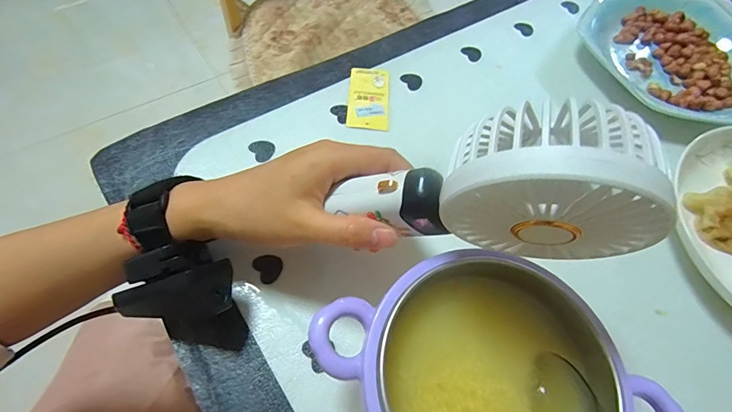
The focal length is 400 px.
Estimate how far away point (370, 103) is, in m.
0.368
